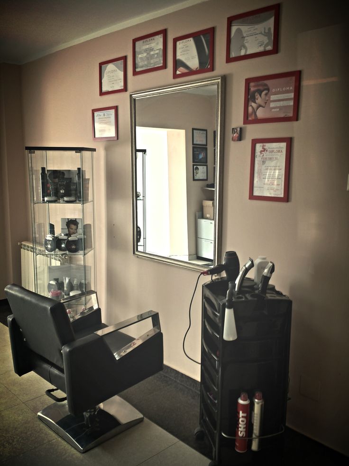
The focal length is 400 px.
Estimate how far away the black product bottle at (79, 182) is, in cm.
328.7
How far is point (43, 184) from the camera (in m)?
3.29
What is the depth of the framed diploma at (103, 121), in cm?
333.8
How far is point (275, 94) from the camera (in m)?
2.24
